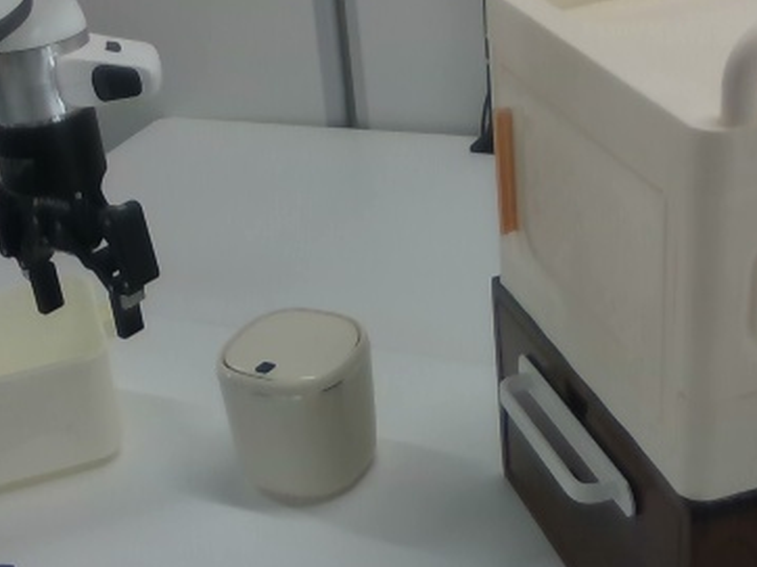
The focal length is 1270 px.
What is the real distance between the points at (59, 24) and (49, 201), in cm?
13.3
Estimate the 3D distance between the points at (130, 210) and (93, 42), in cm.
11.4
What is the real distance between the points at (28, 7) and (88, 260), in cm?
18.2
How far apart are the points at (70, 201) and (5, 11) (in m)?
0.16
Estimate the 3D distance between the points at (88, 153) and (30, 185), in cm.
4.6
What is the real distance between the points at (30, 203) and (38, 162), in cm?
6.6
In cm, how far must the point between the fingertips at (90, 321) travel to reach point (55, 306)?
4.3
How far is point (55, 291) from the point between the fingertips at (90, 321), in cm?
4.5
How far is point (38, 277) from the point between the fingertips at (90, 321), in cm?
5.4
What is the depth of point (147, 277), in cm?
90.1
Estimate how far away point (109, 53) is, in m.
0.84
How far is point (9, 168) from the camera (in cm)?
87.4
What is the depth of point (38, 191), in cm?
87.5
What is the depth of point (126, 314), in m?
0.92
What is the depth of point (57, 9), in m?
0.83
